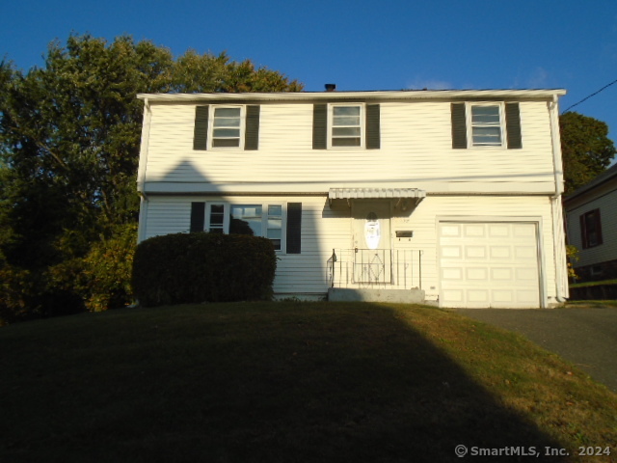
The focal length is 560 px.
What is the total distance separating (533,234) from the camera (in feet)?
43.5

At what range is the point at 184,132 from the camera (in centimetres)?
1427

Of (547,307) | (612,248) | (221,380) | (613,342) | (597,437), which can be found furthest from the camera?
(612,248)

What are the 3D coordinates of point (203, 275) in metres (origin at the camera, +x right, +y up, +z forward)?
(-2.16, -0.90, 11.47)

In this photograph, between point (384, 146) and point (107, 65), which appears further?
point (107, 65)

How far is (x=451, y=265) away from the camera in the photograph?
43.3ft

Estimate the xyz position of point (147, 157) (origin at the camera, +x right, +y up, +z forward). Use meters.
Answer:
(-4.08, 1.88, 14.16)

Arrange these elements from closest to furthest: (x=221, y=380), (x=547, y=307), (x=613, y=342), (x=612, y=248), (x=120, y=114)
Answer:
(x=221, y=380), (x=613, y=342), (x=547, y=307), (x=612, y=248), (x=120, y=114)

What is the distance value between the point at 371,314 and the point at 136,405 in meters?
4.36

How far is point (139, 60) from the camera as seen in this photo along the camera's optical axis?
2383 cm

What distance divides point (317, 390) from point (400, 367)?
1183 mm

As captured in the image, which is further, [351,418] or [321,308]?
[321,308]

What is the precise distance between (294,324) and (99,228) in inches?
582

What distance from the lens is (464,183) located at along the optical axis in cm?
1334

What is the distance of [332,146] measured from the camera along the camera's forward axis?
13.8 meters

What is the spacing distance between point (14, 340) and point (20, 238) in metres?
11.0

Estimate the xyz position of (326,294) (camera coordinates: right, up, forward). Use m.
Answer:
(0.42, -1.48, 13.06)

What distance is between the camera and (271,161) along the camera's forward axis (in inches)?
544

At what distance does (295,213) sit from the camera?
1355cm

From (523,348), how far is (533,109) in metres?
8.09

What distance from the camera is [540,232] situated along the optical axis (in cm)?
1316

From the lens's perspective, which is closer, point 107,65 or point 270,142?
point 270,142

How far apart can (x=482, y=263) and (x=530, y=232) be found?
1391 mm
